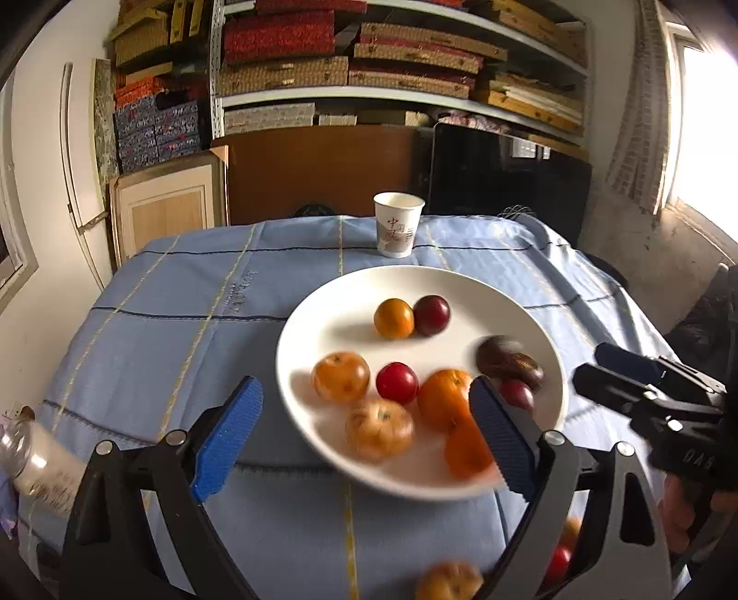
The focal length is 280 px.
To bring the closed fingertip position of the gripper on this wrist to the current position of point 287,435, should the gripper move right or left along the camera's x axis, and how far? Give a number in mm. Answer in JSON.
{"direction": "left", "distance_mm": 60}

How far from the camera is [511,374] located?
0.219 m

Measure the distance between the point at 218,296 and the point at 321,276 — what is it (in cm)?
13.8

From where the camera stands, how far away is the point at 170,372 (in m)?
0.228

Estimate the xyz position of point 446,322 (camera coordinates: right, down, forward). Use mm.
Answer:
(80, 18, 270)

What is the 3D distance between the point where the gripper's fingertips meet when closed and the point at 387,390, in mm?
71

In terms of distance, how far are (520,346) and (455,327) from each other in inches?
2.91

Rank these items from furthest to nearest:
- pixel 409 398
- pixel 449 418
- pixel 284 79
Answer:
pixel 284 79 → pixel 409 398 → pixel 449 418

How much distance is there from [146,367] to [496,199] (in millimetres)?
1340

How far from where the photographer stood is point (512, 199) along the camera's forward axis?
3.726 ft

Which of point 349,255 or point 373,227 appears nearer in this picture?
point 349,255

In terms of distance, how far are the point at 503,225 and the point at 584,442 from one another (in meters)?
0.472

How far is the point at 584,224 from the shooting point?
1.252 m

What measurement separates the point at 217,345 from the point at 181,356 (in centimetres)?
4.2

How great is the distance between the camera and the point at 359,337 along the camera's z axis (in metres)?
0.277

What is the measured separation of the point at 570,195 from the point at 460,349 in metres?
1.450

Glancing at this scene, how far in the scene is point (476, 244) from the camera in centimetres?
47.5

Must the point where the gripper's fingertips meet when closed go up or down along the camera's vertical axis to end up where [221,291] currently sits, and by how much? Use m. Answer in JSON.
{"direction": "up", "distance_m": 0.052}

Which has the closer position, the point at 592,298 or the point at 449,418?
the point at 449,418

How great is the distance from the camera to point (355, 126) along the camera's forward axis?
99.6 cm

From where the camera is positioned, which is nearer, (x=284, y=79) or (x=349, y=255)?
(x=349, y=255)

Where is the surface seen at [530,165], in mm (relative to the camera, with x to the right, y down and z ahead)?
(771, -647, 1047)

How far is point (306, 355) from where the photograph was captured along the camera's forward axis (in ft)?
0.778

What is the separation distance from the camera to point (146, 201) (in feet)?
3.019

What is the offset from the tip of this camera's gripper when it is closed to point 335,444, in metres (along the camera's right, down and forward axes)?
(-0.019, 0.057, 0.039)

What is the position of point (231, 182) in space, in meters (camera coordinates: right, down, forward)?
(-0.568, -0.519, 1.029)

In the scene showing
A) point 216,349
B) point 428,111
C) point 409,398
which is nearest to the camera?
point 409,398
